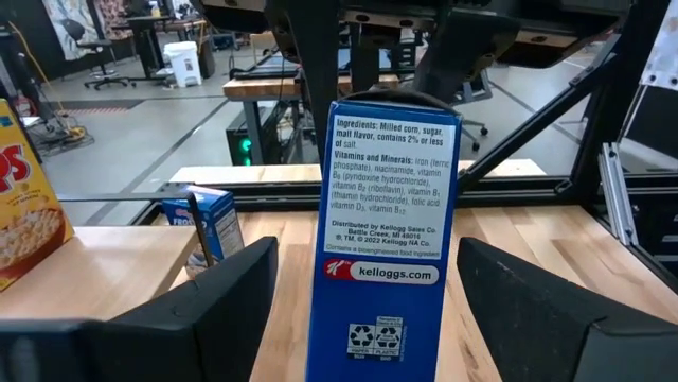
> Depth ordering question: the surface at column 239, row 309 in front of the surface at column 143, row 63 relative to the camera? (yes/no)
yes
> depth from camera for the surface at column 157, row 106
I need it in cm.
~428 cm
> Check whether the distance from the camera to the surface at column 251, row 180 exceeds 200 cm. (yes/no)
no
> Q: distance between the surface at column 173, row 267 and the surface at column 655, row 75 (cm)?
~353 cm
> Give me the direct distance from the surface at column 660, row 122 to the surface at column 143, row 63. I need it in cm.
~588 cm
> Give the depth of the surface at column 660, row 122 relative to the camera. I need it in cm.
~253 cm
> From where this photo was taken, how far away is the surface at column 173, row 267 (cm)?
~26 cm
